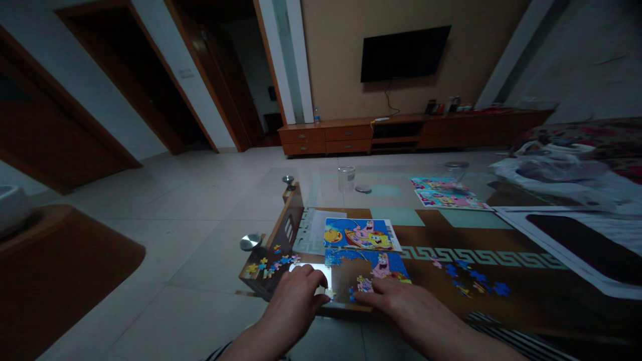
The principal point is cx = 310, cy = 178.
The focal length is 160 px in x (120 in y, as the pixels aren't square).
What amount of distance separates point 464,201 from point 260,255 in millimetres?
607

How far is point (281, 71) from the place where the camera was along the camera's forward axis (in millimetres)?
1561

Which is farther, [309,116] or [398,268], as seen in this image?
[309,116]

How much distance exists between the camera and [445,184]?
21.00 inches

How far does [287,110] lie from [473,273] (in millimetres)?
2044

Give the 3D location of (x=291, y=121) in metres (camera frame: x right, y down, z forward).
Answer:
(-0.227, -0.900, 1.859)

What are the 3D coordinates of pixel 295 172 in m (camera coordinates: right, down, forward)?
(-0.153, -0.074, 1.584)

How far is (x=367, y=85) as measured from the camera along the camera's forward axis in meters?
1.592

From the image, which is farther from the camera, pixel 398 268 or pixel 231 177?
pixel 231 177

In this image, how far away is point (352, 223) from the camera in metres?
0.407

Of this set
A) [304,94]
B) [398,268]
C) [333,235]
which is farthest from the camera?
[304,94]

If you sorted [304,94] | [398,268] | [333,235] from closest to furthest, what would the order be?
[398,268] → [333,235] → [304,94]

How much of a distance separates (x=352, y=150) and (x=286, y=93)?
1.072 m

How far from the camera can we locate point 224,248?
31.09 inches

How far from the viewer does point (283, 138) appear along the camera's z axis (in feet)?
5.519

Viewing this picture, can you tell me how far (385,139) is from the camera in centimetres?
160.8

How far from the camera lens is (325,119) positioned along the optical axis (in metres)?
1.809

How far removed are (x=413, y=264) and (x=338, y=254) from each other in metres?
0.462

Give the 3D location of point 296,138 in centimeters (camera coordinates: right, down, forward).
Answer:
(-14.8, -56.2, 165.6)

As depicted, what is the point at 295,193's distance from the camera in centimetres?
72.5

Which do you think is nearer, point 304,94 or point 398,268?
point 398,268

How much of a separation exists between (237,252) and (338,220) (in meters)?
0.615

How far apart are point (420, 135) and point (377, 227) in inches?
64.97
